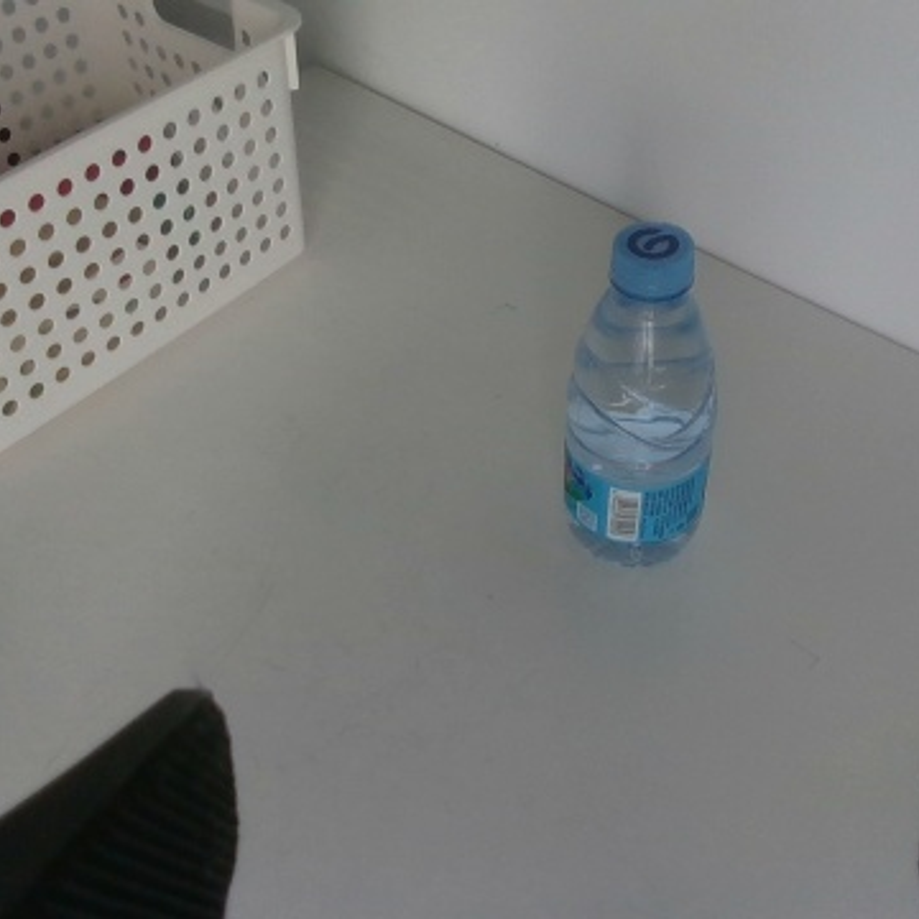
Is the breadth of the bottle @ <639, 407> smaller than 40 mm? Write 1 for yes and 0 for no. 0
What is the Euclidean distance between the bottle @ <639, 407> and the dustbin @ <14, 243> in millimetres? Just the number. 295
How far does the camera sit from the dustbin @ <14, 243> in millimetres? Just the number. 526
